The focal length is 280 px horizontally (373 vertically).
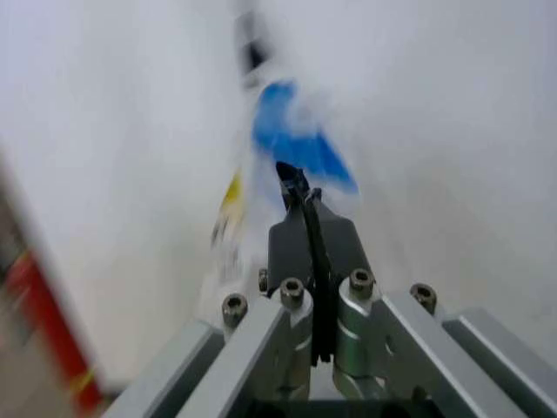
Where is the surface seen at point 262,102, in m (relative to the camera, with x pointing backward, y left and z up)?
(-0.471, 0.020, 0.136)

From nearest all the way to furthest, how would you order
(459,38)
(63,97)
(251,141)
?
(459,38) → (251,141) → (63,97)

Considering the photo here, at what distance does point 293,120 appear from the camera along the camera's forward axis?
1.508 feet

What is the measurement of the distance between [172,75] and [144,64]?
65mm

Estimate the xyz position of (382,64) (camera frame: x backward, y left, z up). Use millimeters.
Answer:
(-393, -152, 154)

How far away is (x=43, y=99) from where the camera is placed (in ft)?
2.185

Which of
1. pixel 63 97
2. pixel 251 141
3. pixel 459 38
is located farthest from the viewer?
pixel 63 97

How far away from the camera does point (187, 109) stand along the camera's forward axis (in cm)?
52.8

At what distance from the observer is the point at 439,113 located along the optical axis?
0.383 m

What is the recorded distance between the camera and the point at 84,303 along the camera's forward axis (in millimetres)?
851

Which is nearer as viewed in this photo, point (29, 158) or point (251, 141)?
point (251, 141)

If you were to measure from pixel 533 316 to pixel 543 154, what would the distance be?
0.184 meters

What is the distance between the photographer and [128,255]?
71.0 centimetres

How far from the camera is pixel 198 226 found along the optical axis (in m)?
0.597

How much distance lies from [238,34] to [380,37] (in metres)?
0.218

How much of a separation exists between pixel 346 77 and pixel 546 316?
0.391m

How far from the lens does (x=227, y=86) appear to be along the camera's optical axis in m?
0.486

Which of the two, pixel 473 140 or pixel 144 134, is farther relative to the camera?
pixel 144 134

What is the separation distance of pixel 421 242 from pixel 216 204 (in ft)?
1.222

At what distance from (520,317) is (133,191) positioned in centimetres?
74.3

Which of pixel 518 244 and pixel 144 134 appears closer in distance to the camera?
pixel 518 244

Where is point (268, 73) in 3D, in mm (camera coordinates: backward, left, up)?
(-454, 9, 166)

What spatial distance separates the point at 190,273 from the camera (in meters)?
0.646
